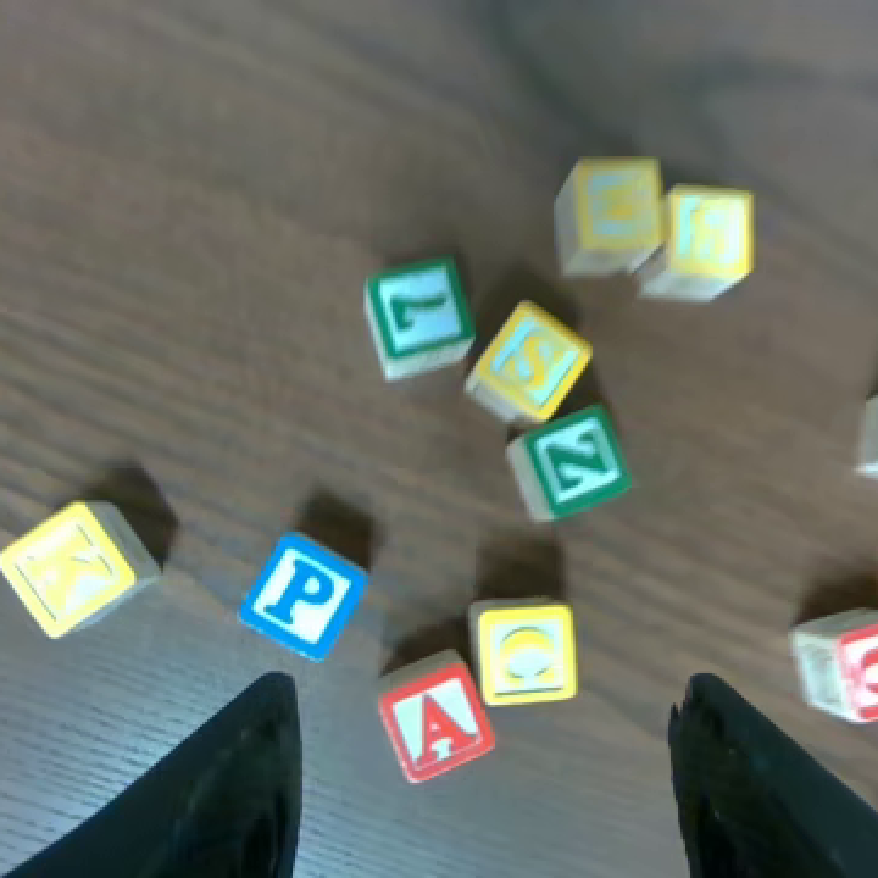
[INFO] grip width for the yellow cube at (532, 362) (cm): 3
